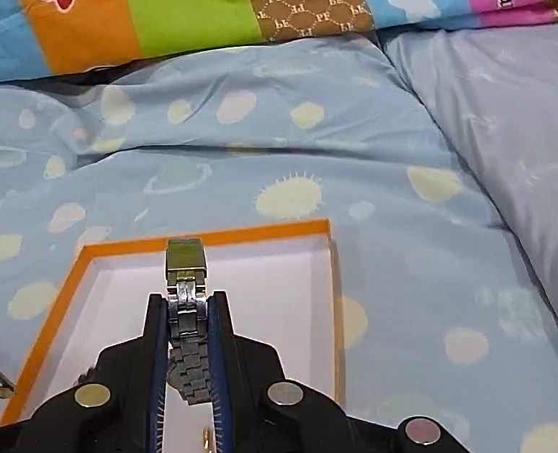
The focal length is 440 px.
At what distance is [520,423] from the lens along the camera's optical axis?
209 mm

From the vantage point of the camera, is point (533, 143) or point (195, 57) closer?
point (533, 143)

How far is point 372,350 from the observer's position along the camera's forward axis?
0.27 m

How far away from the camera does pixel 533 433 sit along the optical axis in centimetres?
20.3

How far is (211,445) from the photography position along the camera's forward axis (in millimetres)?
236

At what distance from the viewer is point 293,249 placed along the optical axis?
34.7 centimetres

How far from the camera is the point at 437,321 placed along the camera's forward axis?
0.28 m

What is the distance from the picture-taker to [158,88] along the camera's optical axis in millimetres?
511

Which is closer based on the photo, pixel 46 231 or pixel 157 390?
pixel 157 390

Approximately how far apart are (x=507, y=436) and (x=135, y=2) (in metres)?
0.56

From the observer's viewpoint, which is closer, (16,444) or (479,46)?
(16,444)

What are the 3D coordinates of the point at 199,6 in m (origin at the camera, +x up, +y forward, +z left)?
(0.269, 0.493, 0.089)

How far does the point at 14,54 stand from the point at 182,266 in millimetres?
555

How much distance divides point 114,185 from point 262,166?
0.16 m

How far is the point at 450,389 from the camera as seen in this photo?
23.8cm

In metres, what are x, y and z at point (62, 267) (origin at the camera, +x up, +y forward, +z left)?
(-0.041, 0.382, 0.201)

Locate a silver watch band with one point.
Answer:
[185,285]

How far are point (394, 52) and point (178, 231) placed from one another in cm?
35.9
